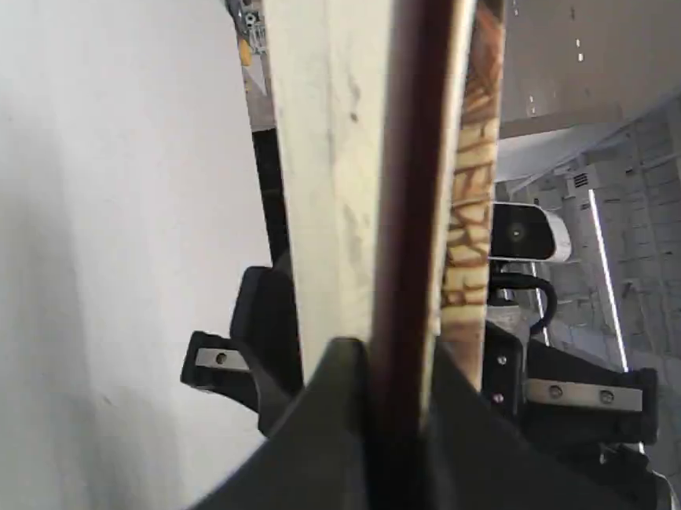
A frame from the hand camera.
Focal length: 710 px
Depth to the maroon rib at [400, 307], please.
84 mm or so.
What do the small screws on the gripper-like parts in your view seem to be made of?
Metal
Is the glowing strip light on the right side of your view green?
No, the glowing strip light is white.
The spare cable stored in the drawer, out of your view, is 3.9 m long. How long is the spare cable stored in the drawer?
3.9 m
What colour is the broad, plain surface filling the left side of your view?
Light grey or off-white
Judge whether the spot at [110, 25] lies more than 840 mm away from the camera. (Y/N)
N
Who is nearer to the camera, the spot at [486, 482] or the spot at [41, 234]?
Looks like the spot at [486, 482].
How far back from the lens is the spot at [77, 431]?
Depth: 273 mm.
